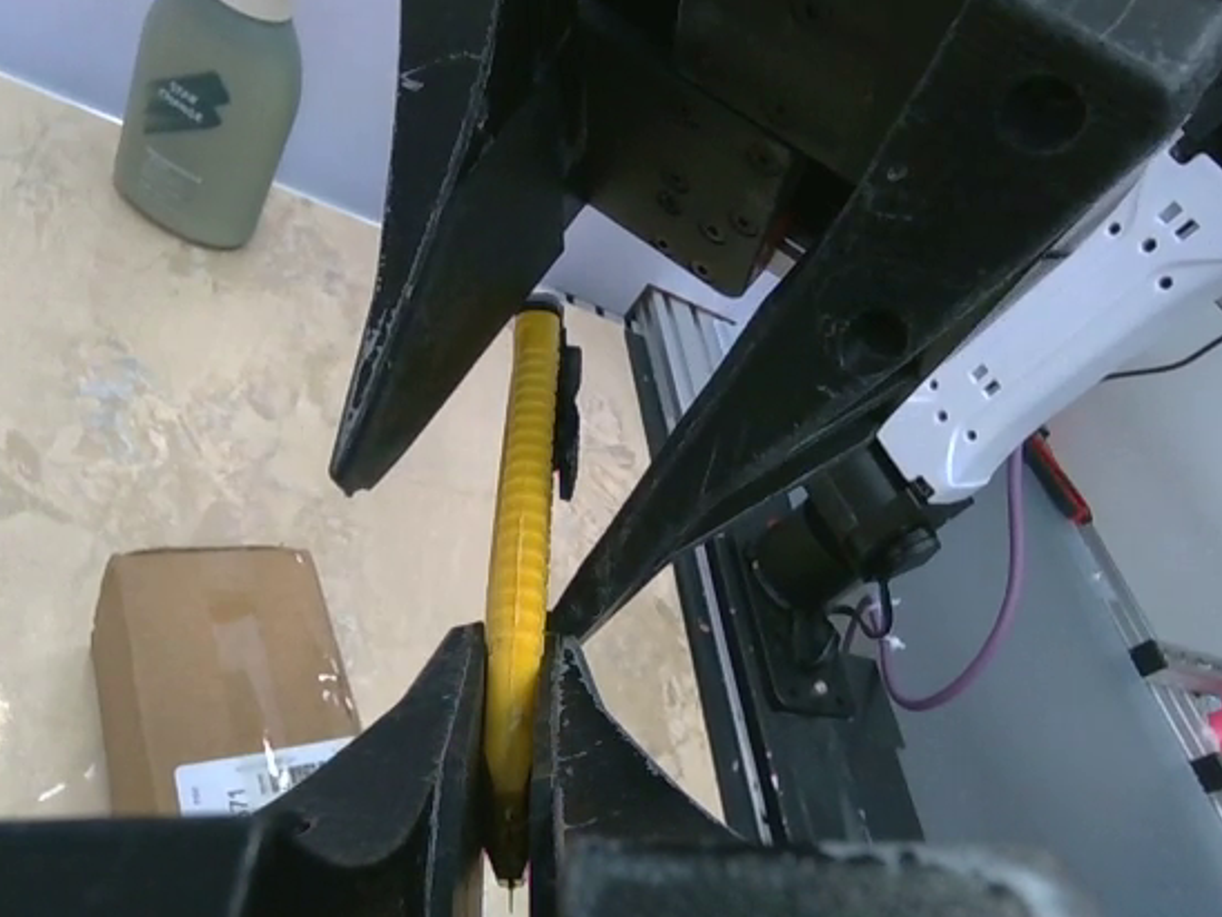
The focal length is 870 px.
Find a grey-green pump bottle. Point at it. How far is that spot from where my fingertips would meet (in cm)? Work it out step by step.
Where the fingertips would meet: at (516, 648), depth ~ 14.8 cm
Grey-green pump bottle: at (217, 85), depth ~ 44.5 cm
Forward = object depth - fingertip depth = 44.5 - 14.8 = 29.7 cm
Right of the fingertips ~ -17.1 cm
Down from the fingertips ~ -24.0 cm
Straight-line distance = sqrt(forward**2 + right**2 + down**2) = sqrt(29.7**2 + (-17.1)**2 + (-24.0)**2) = 41.8 cm
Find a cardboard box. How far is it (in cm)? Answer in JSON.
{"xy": [226, 699], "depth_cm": 29.7}
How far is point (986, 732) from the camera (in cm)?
63.4
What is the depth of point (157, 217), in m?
0.50
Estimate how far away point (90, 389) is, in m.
0.42
